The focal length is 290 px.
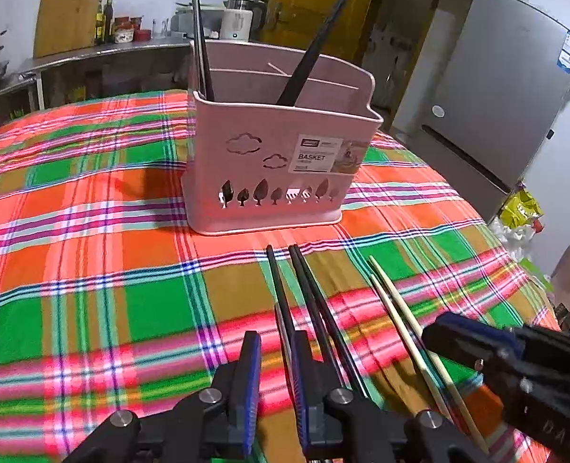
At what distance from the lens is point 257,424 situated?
133 mm

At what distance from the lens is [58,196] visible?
214 mm

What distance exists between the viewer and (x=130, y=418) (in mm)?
57

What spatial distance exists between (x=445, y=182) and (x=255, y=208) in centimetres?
34.9

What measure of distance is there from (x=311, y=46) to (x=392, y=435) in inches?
9.36

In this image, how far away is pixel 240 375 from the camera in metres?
0.084

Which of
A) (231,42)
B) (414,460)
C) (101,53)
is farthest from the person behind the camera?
(101,53)

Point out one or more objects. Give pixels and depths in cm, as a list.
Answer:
- bright plaid cloth [46, 274]: 15.8 cm
- pink utensil basket [278, 160]: 21.1 cm

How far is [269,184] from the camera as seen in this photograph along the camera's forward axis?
8.85 inches

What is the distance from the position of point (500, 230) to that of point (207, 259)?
1365 millimetres

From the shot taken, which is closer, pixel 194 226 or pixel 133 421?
pixel 133 421

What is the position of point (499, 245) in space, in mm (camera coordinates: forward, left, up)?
(329, -302, -11)

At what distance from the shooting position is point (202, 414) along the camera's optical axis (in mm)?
64

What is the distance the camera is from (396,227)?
29.5 centimetres

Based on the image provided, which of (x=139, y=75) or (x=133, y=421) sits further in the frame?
(x=139, y=75)

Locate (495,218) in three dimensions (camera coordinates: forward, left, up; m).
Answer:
(1.103, -0.983, 0.088)

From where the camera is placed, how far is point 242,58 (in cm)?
22.3

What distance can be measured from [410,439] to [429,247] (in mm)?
261
